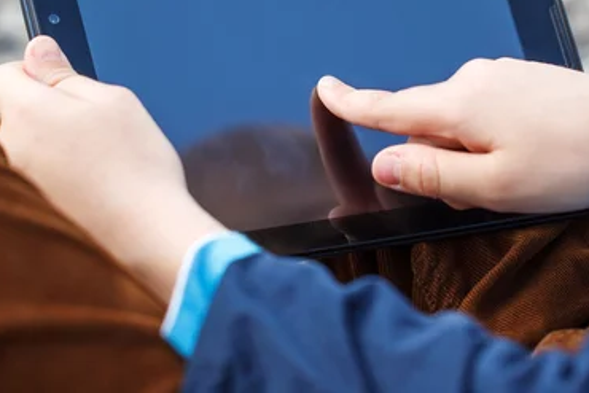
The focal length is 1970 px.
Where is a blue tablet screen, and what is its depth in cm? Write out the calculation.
Pixel: (292, 42)
Edge pixels: (97, 77), (508, 3)
Apparent size = √((508 − 97)² + (77 − 3)²) = 418 px
True size ≈ 17.3 cm
Depth = focal length × true size / apparent size = 1970 × 17.3 / 418 = 81.5 cm
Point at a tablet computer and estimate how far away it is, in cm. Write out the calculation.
Pixel: (301, 31)
Edge pixels: (29, 31), (573, 45)
Apparent size = √((573 − 29)² + (45 − 31)²) = 544 px
True size ≈ 22.5 cm
Depth = focal length × true size / apparent size = 1970 × 22.5 / 544 = 81.5 cm
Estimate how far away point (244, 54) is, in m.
0.813
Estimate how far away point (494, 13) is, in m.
0.848
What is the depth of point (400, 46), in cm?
82.8
